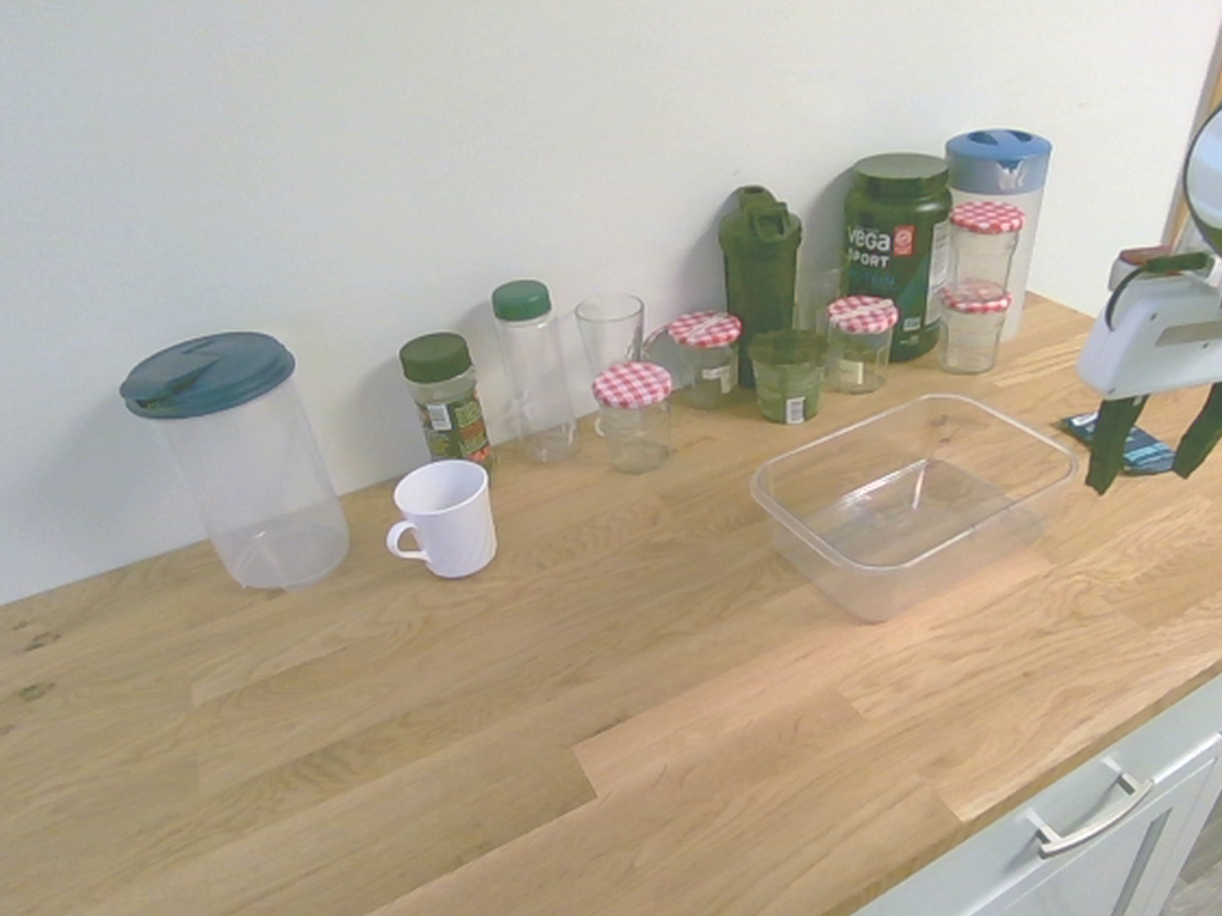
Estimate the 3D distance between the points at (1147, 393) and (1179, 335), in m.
0.048
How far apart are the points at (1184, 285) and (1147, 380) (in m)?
0.065
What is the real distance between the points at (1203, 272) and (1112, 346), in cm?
7.1
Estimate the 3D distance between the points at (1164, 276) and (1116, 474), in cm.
15.9
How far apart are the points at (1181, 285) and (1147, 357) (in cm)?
5.0
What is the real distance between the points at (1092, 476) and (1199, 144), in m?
0.285
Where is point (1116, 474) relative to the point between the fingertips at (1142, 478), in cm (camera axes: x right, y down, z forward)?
-3.8, -0.2, -3.4
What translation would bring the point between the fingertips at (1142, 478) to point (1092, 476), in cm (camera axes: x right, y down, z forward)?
-4.8, -0.1, -1.6
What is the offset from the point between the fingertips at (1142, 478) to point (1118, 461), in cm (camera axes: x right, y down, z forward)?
-4.0, -1.2, -4.3
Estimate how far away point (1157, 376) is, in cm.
58.9
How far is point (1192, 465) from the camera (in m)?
0.686
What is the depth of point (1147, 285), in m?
0.553
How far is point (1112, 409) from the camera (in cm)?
62.4
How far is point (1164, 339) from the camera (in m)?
0.572
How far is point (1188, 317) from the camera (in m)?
0.563
